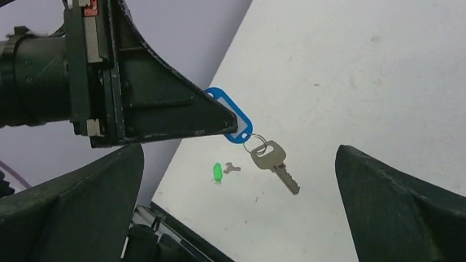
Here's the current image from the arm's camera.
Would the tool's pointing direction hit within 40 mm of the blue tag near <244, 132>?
No.
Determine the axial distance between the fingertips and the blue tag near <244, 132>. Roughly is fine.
About 0.06 m.
